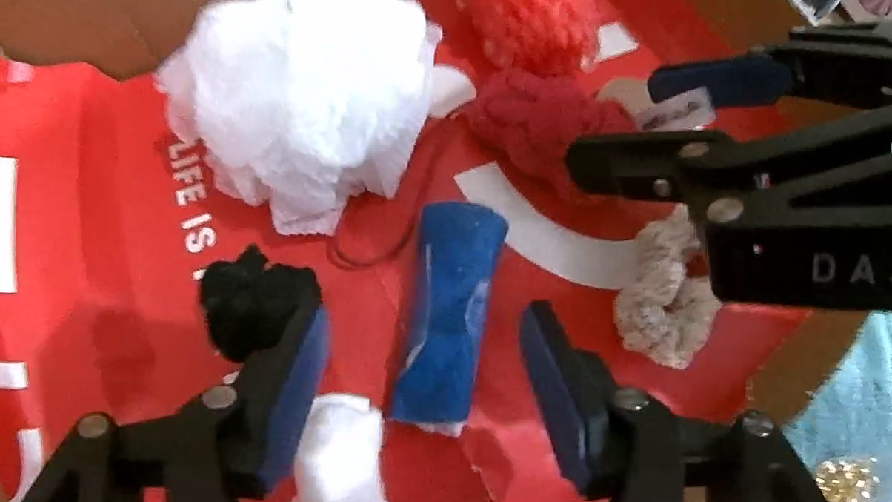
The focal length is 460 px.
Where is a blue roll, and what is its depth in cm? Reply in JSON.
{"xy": [461, 238], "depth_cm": 14.7}
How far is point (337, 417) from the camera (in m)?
0.119
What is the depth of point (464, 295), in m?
0.139
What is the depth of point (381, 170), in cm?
15.2
